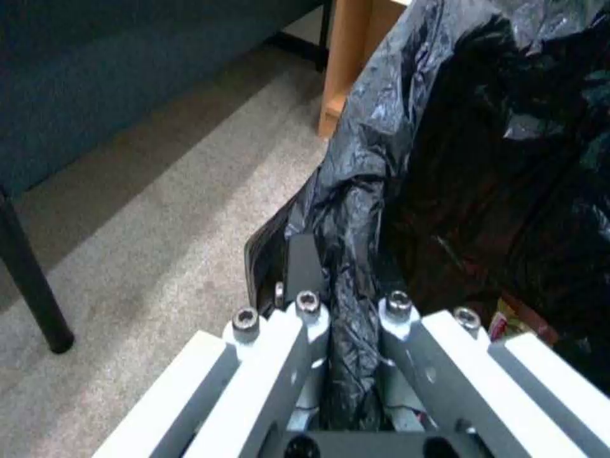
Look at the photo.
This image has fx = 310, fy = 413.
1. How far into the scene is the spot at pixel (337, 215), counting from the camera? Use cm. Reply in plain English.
Maybe 11.3 centimetres.
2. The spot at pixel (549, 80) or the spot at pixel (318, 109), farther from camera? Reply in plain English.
Looks like the spot at pixel (318, 109).
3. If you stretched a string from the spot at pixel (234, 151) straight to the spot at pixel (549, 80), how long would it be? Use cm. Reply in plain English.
They're about 64.7 centimetres apart.
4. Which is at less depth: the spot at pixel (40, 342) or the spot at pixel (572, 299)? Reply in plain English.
The spot at pixel (572, 299) is the nearer one.
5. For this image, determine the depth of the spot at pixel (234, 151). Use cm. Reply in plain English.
It's roughly 72.4 centimetres from the lens.
